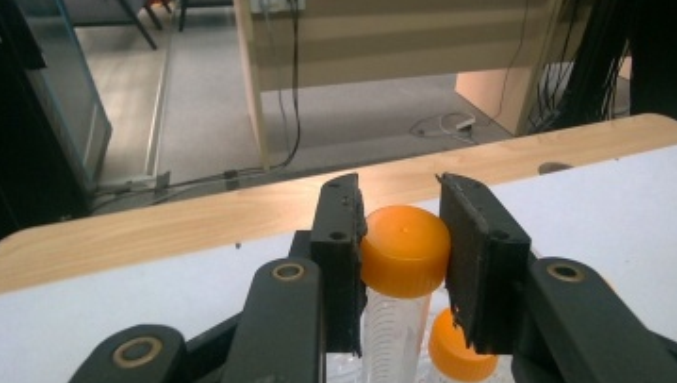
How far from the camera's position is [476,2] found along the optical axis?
144.7cm

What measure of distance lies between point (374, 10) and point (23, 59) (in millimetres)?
1004

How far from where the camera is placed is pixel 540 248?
318 mm

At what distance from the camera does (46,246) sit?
358 millimetres

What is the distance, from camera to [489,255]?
0.253 feet

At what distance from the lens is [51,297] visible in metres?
0.288

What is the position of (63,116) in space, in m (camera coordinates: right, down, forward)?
(-0.821, -0.225, 1.264)

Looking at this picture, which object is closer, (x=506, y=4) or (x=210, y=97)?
(x=506, y=4)

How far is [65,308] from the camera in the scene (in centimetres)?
28.0

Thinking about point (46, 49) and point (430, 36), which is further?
point (430, 36)

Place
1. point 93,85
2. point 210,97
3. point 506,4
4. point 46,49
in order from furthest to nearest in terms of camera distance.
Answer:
point 210,97 → point 93,85 → point 506,4 → point 46,49

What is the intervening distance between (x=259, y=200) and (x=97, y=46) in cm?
327.4

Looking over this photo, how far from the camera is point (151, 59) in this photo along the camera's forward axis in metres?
2.807

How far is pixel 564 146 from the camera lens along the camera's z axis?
0.484m

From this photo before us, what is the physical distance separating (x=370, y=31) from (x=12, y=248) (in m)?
1.284

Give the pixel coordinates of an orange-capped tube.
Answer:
(406,255)

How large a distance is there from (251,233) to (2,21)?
3.493ft

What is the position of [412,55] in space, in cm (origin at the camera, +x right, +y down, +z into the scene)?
(27.2, -49.8, 150.7)
